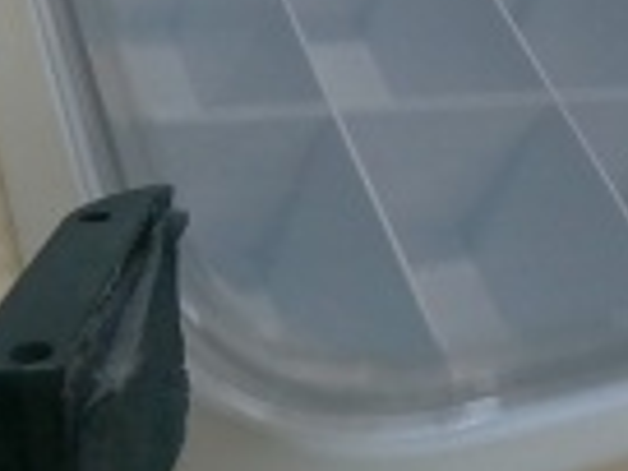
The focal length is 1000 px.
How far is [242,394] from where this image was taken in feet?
0.447

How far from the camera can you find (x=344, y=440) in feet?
0.480

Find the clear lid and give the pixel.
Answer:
[487, 20]

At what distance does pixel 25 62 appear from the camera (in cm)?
20.3

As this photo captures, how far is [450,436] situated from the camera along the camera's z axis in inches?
5.97

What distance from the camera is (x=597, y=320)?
17.5 cm

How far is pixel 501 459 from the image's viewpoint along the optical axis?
215 millimetres

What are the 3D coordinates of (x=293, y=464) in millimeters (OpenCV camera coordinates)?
(-3, 36, 159)

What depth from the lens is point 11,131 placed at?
22.6 cm

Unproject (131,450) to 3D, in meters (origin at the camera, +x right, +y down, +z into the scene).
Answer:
(-0.014, 0.017, 0.081)

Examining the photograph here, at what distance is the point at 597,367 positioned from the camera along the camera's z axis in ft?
0.547
